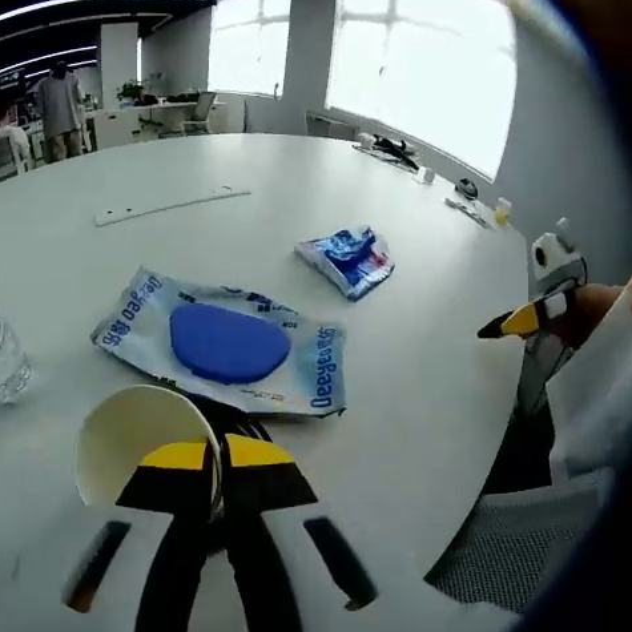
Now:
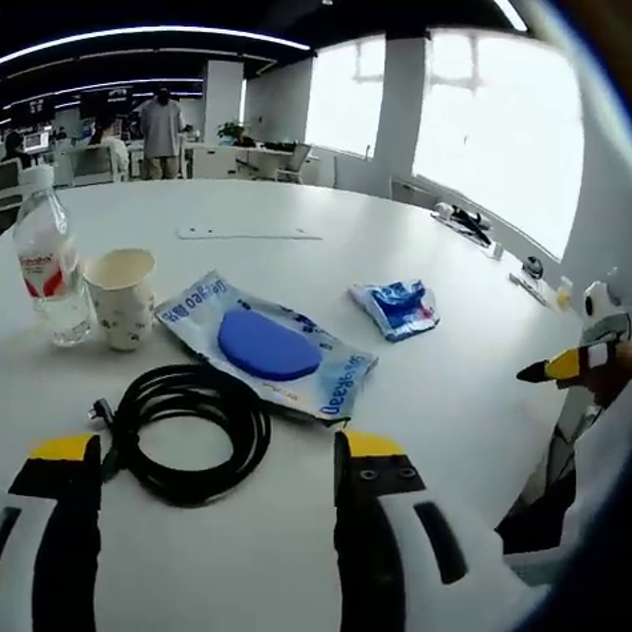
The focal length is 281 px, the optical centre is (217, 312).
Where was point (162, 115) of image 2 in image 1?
[60, 89]
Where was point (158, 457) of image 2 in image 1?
hidden
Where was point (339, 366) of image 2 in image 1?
[311, 345]
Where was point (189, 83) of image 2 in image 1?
[83, 52]
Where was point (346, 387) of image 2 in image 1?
[329, 372]
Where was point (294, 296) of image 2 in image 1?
[237, 269]
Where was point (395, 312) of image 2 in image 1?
[351, 267]
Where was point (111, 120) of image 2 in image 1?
[6, 108]
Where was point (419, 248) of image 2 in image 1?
[351, 184]
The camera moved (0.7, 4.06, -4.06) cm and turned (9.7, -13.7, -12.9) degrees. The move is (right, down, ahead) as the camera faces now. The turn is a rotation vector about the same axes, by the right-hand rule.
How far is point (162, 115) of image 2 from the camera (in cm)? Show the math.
In image 1: (60, 89)
Lens distortion: too large to triangulate
Depth ≈ 211.4 cm
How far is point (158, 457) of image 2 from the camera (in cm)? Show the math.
In image 1: hidden, so can't triangulate
Depth ≈ 18.1 cm
